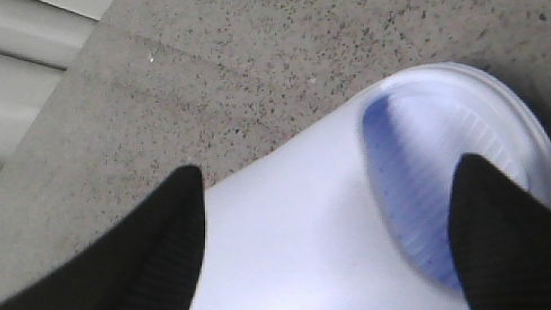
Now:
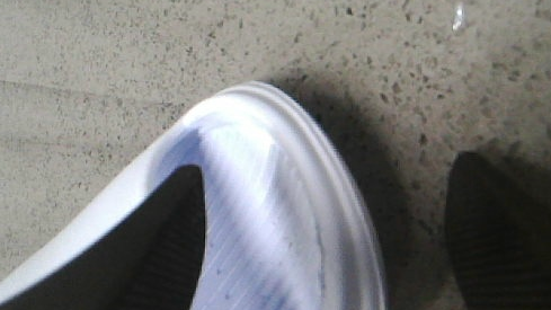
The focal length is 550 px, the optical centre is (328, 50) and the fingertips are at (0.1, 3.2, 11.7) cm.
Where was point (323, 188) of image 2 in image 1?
[536, 158]
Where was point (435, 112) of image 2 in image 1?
out of view
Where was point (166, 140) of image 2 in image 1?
[365, 98]
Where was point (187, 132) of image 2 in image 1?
[382, 96]
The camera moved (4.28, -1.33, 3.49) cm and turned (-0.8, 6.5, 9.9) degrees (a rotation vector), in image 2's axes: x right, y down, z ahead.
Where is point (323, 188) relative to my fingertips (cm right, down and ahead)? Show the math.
Same point in image 1: (536, 158)
Lens distortion: small
With the camera's turn undone = (536, 158) rotated by (0.8, -6.5, -9.9) degrees = (481, 116)
Parallax in x = 481 - 323 = 158 px
Pixels from centre = 481 - 328 = 153 px
Depth = (focal length · move right - pixels from centre · move ahead) / parallax = (550 · 4.28 - 153 · 3.49) / 158 = (2354 - 533.97) / 158 = 1820.03 / 158 = 11.5 cm
Right of the camera = (x - centre x) · depth / focal length = (323 - 328) · 11.5 / 550 = -0.1 cm
Down from the camera = (y - centre y) · depth / focal length = (188 - 50) · 11.5 / 550 = 2.9 cm
Offset = (right, down, depth) - fingertips = (-0.1, 2.9, 11.5) - (0.1, 3.2, 11.7) = (-0.2, -0.3, -0.2) cm
Would the fingertips close on that exact spot? yes
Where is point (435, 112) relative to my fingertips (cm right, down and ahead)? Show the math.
Same point in image 1: out of view, so can't triangulate
Depth ≈ 13.8 cm
Right of the camera = (x - centre x) · depth / focal length = (435 - 328) · 13.8 / 550 = 2.7 cm
Down from the camera = (y - centre y) · depth / focal length = (112 - 50) · 13.8 / 550 = 1.6 cm
Offset = (right, down, depth) - fingertips = (2.7, 1.6, 13.8) - (0.1, 3.2, 11.7) = (2.6, -1.6, 2.1) cm
Would the fingertips close on that exact spot? no
